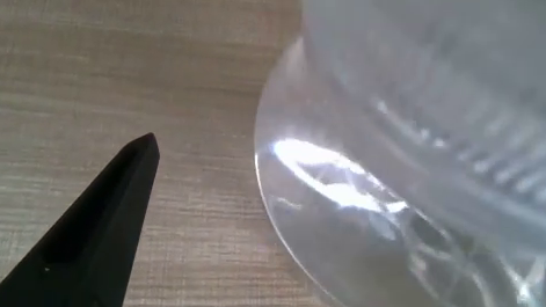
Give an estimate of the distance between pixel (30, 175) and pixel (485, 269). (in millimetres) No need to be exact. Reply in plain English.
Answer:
The vector from pixel (30, 175) to pixel (485, 269) has a length of 234 millimetres.
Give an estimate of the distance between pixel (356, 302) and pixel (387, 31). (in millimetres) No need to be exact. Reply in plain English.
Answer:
The vector from pixel (356, 302) to pixel (387, 31) has a length of 175 millimetres.
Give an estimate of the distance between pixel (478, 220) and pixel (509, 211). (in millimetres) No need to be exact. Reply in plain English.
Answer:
The vector from pixel (478, 220) to pixel (509, 211) has a length of 27 millimetres.
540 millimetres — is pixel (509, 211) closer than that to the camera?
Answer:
yep
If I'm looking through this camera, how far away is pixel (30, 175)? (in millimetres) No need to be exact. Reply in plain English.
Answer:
The image puts pixel (30, 175) at a depth of 182 millimetres.
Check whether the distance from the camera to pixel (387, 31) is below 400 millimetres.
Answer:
yep
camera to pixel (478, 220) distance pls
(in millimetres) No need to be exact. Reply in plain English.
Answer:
Seen from the camera, pixel (478, 220) lies at a depth of 207 millimetres.
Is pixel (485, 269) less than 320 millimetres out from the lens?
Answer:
yep
